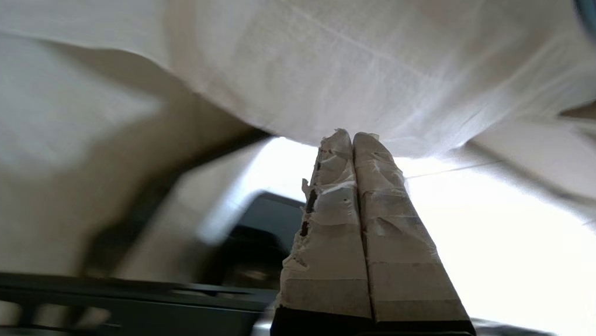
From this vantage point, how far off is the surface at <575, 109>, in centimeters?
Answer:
49.1 cm
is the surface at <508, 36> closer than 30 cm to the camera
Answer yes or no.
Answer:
No
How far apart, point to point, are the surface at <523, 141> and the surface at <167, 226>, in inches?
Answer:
27.1 in
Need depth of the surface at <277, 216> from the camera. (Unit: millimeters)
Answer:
541 mm
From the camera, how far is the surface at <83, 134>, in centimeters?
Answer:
62.8 cm
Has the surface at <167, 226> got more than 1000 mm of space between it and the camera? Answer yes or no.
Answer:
No
